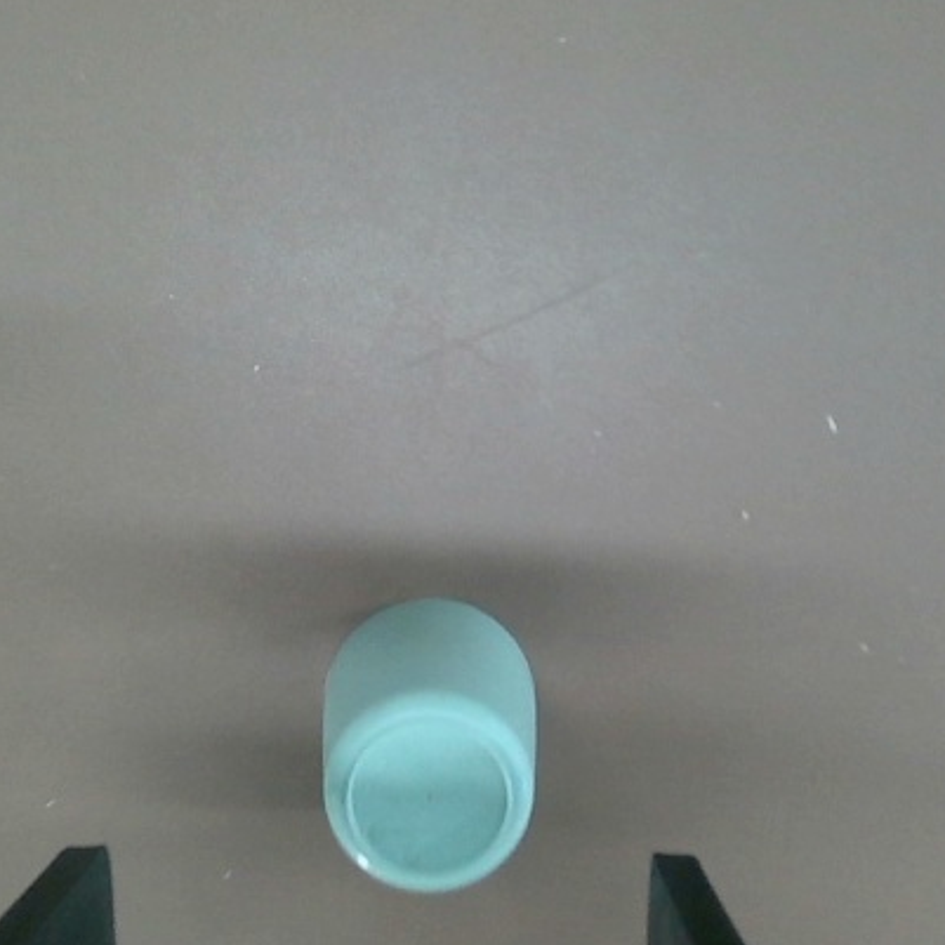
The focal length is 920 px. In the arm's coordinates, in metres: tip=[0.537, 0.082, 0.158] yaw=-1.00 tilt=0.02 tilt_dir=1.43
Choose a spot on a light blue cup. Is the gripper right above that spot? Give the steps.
Light blue cup: pixel (430, 705)
Spot straight below the gripper: (410, 742)
Gap right in the image ≈ 0.005 m
Gap up in the image ≈ 0.010 m
Image right, in the arm's axes = (cos(yaw), sin(yaw)) = (cos(-1.00), sin(-1.00)) = (0.540, -0.841)
Image up, in the arm's axes = (-sin(yaw), cos(yaw)) = (0.841, 0.540)
Move = gap right · image right + gap up · image up = 0.005 · (0.540, -0.841) + 0.010 · (0.841, 0.540) = (0.011, 0.001) m
Goal = tip + move = (0.537, 0.082) + (0.011, 0.001) = (0.548, 0.083) m
Distance to move = √(0.011² + 0.001²) = 0.011 m
Lined up (within 0.02 m)? 0.011 < 0.02, so yes
